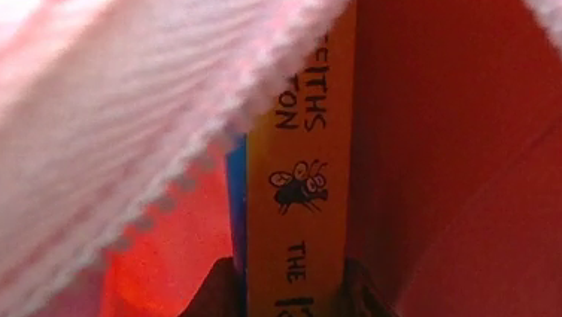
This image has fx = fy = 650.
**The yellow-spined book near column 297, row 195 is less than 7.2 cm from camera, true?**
no

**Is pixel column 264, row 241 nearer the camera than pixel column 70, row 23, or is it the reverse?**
pixel column 70, row 23

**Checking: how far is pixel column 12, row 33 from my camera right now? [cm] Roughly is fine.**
6 cm

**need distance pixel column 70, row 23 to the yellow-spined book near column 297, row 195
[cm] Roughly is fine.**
6 cm

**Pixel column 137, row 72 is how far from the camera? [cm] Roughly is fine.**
7 cm

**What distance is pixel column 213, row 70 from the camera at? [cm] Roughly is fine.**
7 cm

